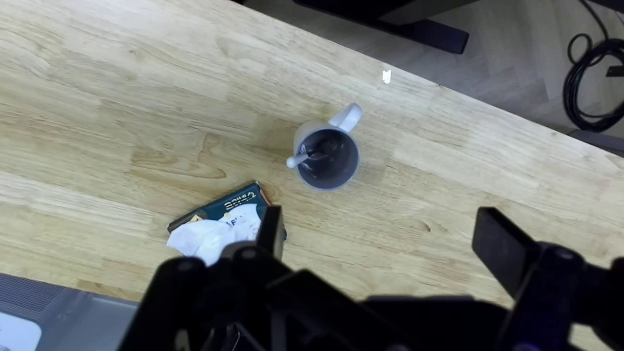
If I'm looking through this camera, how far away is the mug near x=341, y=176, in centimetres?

48.3 centimetres

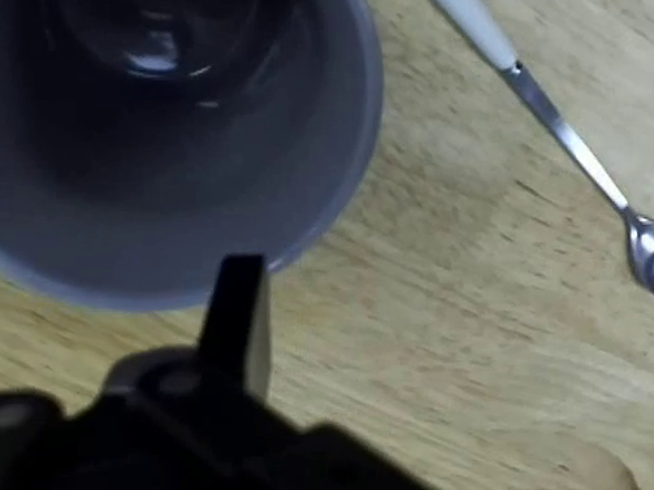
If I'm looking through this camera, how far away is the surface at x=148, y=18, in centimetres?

27.6 centimetres

